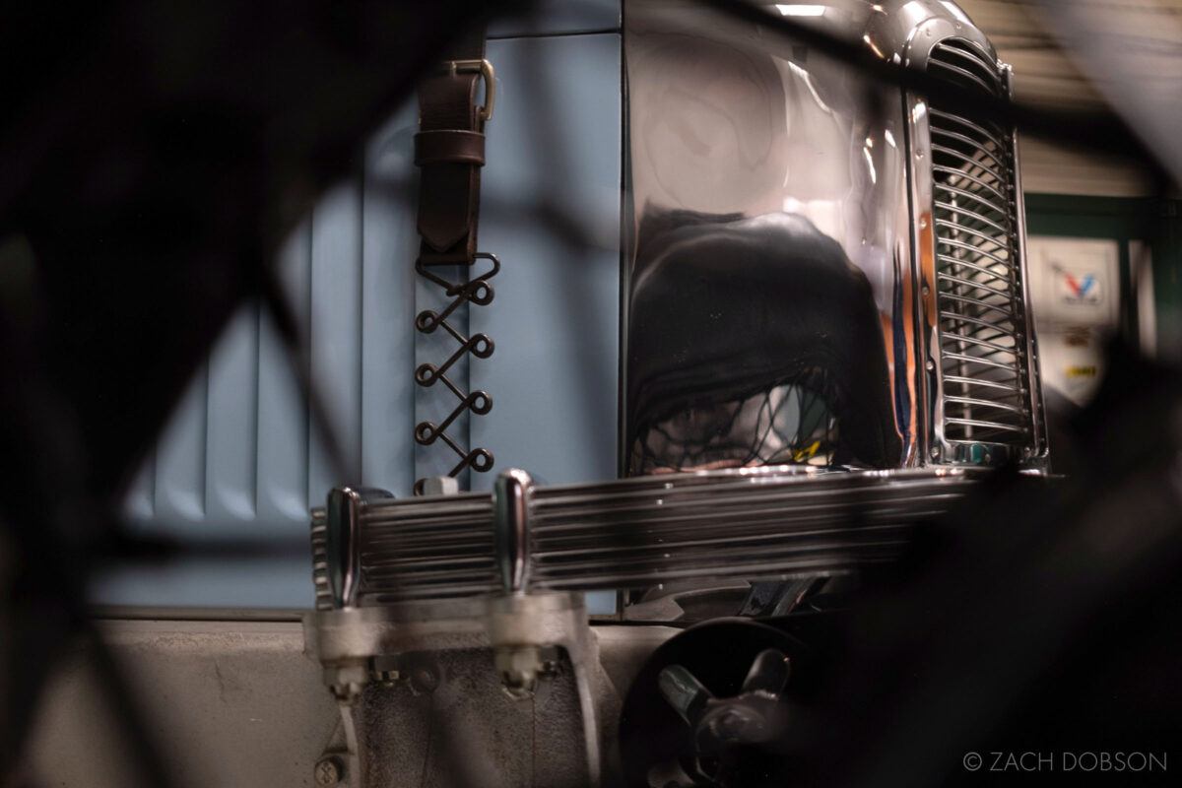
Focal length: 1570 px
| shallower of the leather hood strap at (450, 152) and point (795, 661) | Point (795, 661). |
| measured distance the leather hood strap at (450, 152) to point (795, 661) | 43.0 centimeters. |
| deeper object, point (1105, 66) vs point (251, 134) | Point (251, 134). |
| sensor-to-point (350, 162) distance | 112.8 centimeters. |
